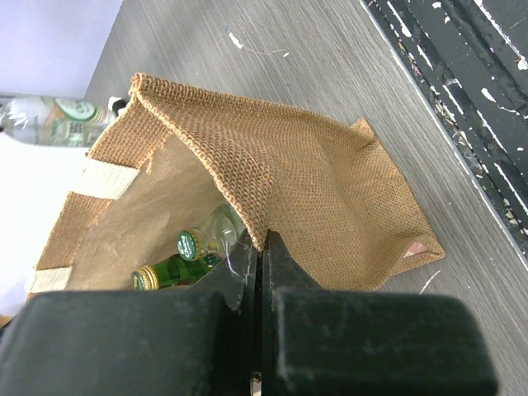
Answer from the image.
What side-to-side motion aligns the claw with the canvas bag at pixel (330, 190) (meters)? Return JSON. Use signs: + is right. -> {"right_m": 0.044}
